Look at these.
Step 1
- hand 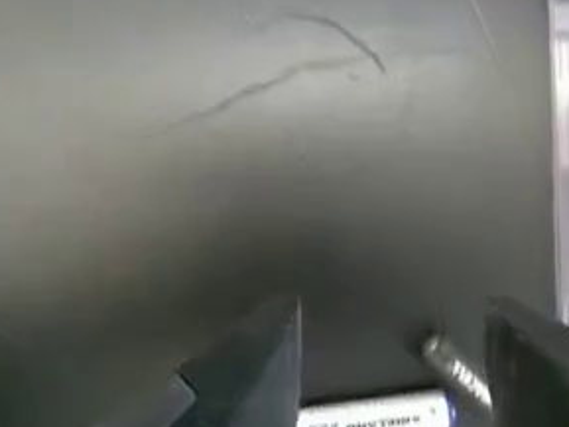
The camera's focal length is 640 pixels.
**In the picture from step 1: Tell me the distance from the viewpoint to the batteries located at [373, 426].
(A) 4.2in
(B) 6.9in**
(B) 6.9in

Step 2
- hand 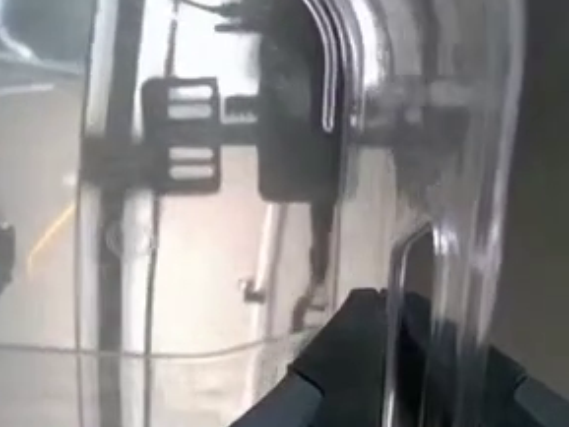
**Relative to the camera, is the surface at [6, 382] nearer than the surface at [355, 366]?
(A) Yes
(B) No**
(B) No

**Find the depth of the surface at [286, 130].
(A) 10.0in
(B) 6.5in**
(B) 6.5in

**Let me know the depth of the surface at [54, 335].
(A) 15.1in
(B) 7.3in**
(B) 7.3in

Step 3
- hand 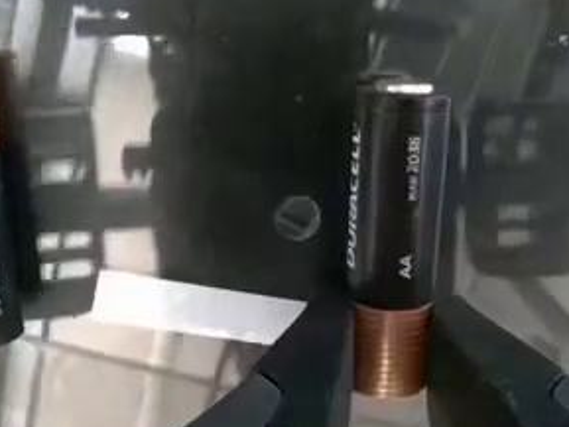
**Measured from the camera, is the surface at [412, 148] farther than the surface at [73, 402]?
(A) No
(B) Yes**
(A) No

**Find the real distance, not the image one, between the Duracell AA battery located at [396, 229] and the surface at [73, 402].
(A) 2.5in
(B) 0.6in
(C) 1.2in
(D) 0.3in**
(A) 2.5in

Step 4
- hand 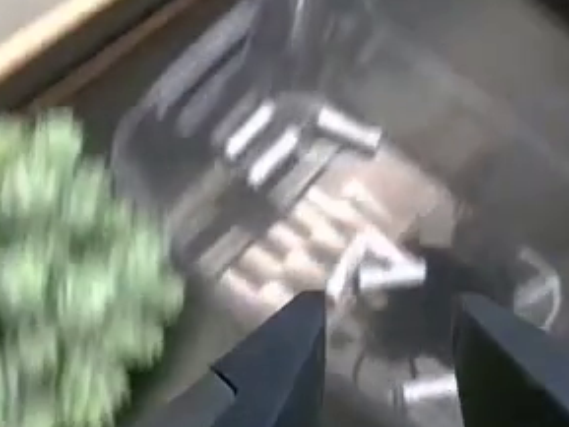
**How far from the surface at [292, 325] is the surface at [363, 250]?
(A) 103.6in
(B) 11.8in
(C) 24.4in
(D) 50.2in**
(B) 11.8in

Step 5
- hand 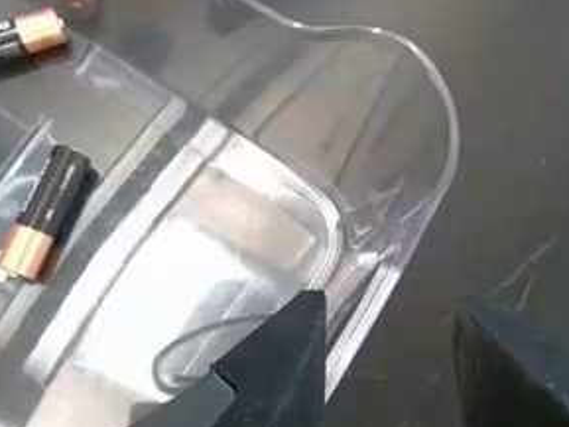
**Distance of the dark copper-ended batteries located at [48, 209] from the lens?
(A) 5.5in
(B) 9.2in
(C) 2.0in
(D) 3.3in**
(B) 9.2in

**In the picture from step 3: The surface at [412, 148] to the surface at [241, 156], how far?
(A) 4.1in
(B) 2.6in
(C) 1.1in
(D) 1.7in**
(C) 1.1in

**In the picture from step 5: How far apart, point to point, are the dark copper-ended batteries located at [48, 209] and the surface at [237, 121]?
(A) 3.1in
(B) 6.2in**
(A) 3.1in

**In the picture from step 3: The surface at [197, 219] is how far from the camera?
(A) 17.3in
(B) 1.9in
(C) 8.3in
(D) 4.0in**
(D) 4.0in

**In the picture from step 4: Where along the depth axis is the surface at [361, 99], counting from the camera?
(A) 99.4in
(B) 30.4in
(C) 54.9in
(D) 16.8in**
(D) 16.8in

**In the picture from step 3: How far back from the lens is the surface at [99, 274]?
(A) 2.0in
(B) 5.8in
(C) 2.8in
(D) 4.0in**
(D) 4.0in

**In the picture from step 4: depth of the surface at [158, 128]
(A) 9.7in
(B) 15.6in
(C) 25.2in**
(B) 15.6in

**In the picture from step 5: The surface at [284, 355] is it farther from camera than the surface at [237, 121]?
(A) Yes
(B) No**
(B) No

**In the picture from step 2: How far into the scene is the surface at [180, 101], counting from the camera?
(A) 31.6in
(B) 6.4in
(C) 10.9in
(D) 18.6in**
(B) 6.4in

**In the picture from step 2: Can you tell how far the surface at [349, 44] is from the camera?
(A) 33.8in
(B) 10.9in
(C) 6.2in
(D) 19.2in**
(C) 6.2in

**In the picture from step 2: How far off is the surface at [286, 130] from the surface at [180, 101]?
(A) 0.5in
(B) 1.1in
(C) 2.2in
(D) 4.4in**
(B) 1.1in

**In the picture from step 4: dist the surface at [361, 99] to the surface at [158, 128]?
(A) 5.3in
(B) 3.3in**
(A) 5.3in

